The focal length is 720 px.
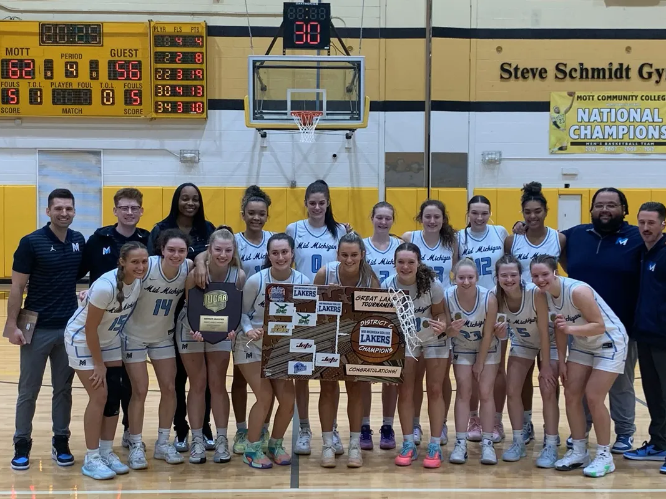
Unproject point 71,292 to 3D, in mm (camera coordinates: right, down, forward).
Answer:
(-1705, 279, 4711)

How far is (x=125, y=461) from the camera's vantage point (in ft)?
15.4

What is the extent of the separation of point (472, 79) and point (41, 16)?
345 inches

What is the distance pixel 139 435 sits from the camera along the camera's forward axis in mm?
4611

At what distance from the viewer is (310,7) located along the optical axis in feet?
37.7

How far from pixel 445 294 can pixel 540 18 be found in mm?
11398

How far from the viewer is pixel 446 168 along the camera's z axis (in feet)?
47.7

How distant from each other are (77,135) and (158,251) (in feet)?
35.4

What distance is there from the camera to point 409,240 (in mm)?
5465

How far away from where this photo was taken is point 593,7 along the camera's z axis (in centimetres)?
1442

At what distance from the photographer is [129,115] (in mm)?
13935

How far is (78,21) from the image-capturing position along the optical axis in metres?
14.0

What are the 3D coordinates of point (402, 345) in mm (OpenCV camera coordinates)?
(436, 603, 4495)

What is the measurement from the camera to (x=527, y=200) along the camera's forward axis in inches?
205

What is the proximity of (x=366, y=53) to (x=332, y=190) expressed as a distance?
284 centimetres

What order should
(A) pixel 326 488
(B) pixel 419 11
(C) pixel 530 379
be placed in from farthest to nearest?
1. (B) pixel 419 11
2. (C) pixel 530 379
3. (A) pixel 326 488

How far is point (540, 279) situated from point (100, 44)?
1156 centimetres

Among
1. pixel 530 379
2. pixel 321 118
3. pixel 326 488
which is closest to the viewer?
pixel 326 488

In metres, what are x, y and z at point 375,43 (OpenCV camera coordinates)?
(0.86, -4.16, 14.46)

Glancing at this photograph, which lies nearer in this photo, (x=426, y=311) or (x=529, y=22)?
(x=426, y=311)

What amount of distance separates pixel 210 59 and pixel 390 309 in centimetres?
1099

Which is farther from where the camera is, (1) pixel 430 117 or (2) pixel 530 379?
(1) pixel 430 117

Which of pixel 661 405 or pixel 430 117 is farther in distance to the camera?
pixel 430 117
